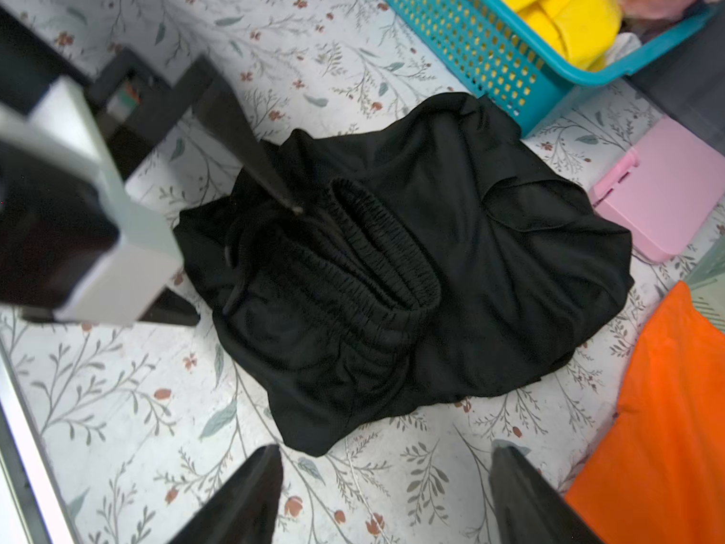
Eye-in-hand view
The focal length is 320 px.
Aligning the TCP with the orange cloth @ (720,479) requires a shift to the right.
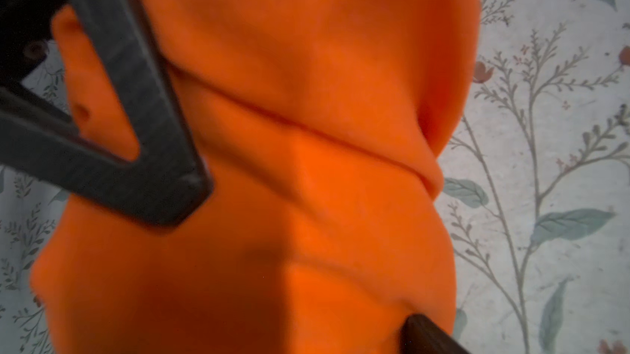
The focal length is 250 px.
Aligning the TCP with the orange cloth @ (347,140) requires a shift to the right.
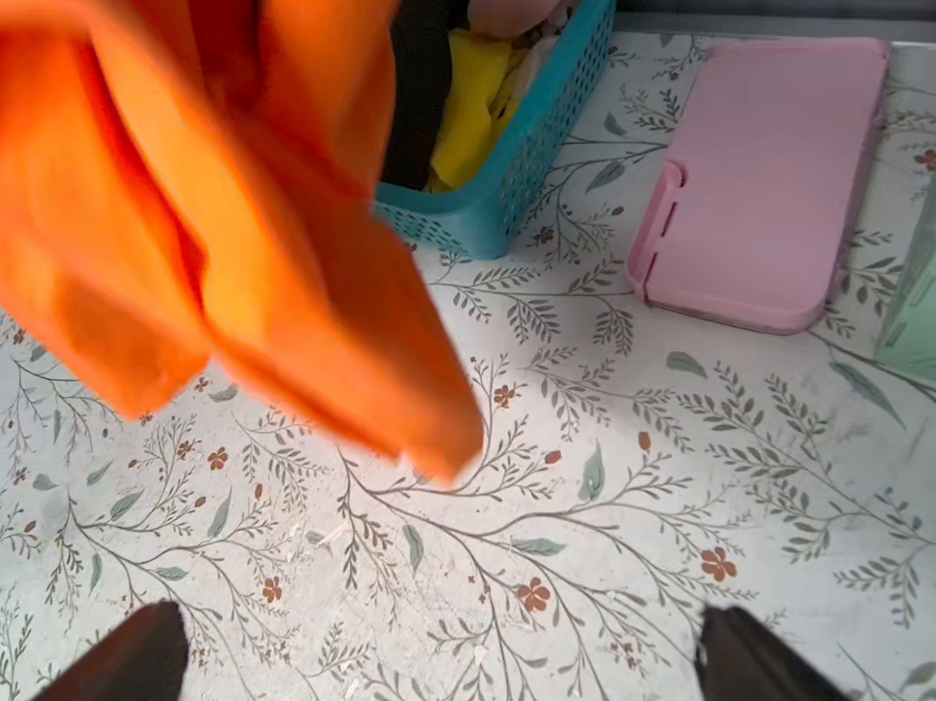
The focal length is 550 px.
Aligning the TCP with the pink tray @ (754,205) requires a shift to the right.
